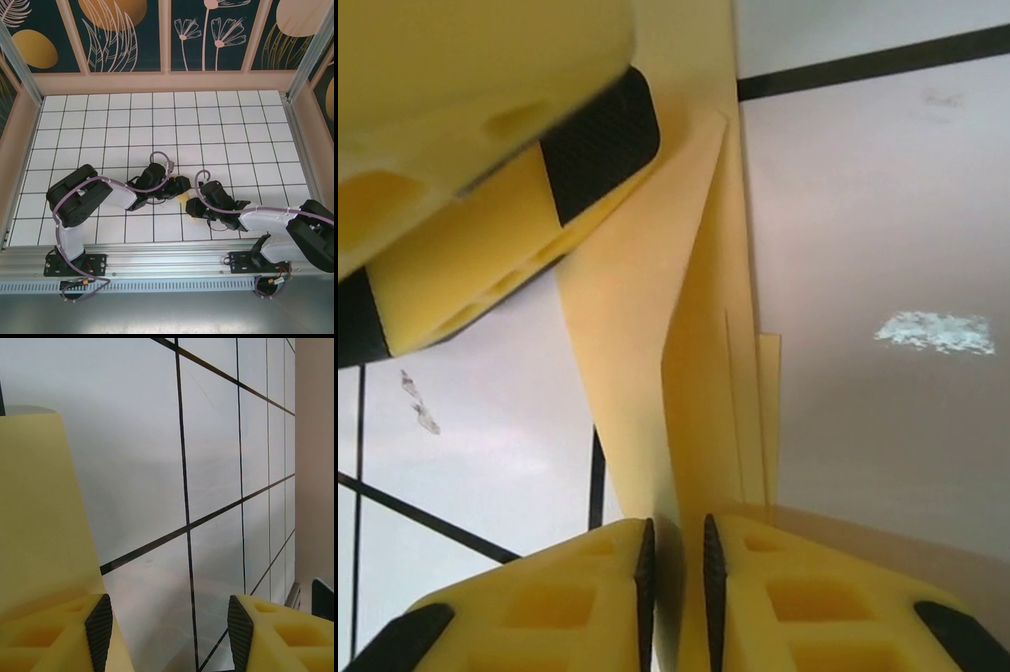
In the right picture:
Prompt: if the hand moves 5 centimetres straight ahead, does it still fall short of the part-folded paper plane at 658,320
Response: no

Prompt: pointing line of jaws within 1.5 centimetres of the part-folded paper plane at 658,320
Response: no

